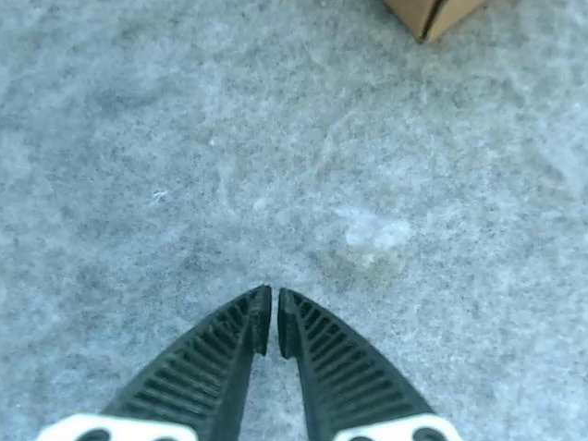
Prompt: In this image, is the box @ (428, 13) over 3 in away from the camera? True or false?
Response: true

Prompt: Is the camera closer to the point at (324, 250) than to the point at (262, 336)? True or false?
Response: false

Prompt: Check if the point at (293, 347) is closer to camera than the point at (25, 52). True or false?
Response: true

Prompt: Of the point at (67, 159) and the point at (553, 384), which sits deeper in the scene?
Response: the point at (67, 159)

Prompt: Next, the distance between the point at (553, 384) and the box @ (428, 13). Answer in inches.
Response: 4.8 in

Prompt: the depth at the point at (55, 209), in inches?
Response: 5.9 in

